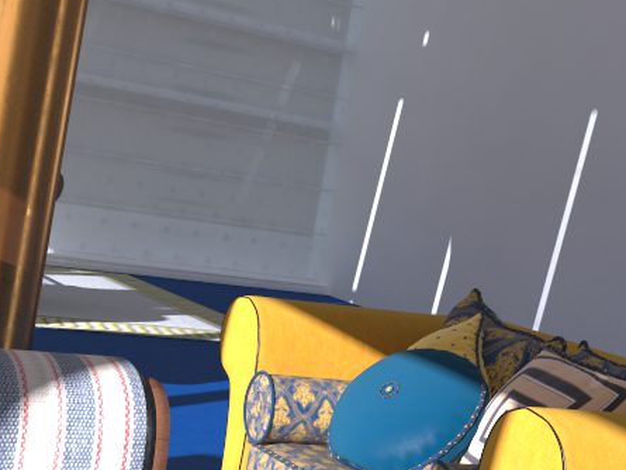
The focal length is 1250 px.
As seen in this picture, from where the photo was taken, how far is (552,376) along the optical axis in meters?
3.25

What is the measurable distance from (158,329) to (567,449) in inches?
254

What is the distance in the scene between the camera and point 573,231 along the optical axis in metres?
10.0

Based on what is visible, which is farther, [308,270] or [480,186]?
[308,270]

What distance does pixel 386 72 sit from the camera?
1293 cm

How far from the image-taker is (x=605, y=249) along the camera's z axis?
967cm

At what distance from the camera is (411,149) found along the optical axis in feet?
40.4

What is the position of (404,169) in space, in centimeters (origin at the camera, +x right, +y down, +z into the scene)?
(91, -65, 1239)

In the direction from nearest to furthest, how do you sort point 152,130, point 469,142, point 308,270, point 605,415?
point 605,415 → point 469,142 → point 152,130 → point 308,270

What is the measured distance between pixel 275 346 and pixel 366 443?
0.67 meters

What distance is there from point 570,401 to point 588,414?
47 centimetres

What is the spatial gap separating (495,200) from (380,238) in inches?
75.2

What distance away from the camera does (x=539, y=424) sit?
2.59 m

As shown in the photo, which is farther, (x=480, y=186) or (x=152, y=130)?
(x=152, y=130)

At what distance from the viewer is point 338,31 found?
13.4 m

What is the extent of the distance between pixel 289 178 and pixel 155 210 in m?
1.51

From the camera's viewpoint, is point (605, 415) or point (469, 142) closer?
point (605, 415)

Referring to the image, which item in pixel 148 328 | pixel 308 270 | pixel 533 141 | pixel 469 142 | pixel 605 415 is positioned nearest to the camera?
pixel 605 415

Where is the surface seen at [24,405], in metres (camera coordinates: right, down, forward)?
(-0.31, 0.18, 1.38)

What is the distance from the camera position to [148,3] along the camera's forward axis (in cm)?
1239

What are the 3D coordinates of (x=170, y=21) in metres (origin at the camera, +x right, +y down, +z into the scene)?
(-1.40, -2.11, 12.52)

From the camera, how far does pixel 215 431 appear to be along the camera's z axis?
231 inches

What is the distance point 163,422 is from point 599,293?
28.1ft
